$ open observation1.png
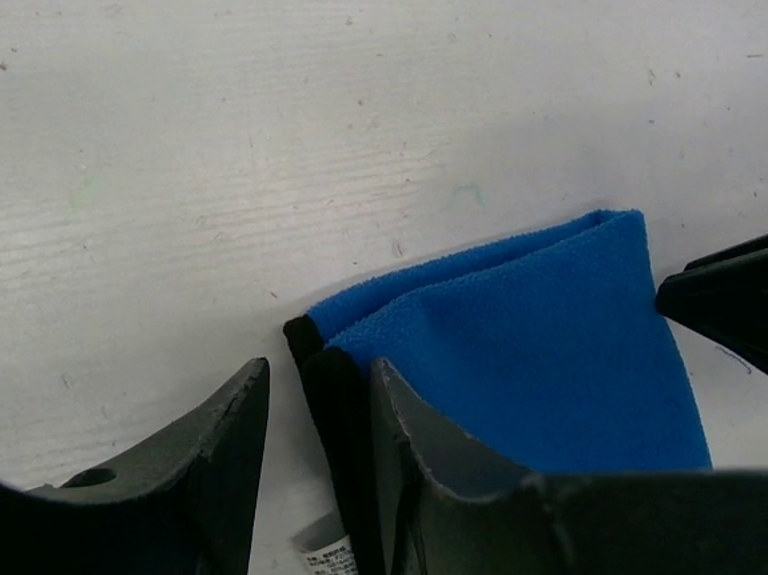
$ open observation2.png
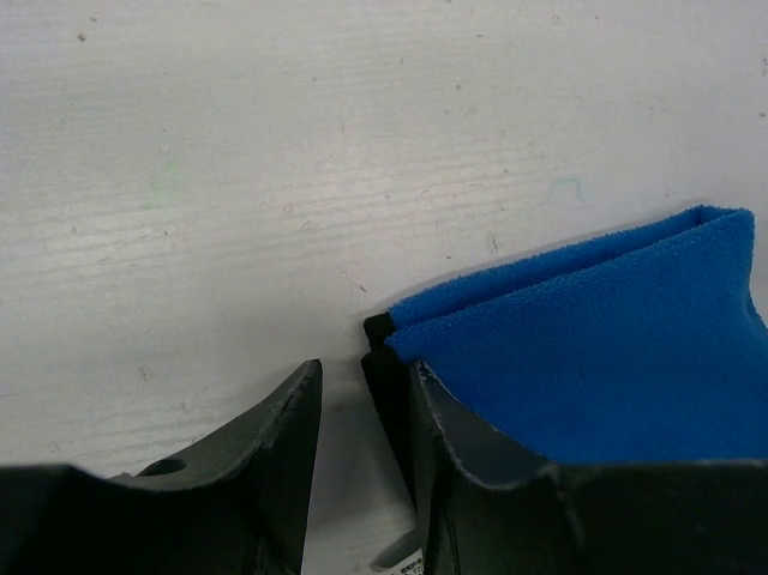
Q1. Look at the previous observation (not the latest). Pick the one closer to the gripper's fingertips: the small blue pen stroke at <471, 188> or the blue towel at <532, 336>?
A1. The blue towel.

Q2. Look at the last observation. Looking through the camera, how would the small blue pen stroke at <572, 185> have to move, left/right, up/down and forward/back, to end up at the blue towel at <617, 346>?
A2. 0.8cm right, then 5.8cm down, then 1.8cm back.

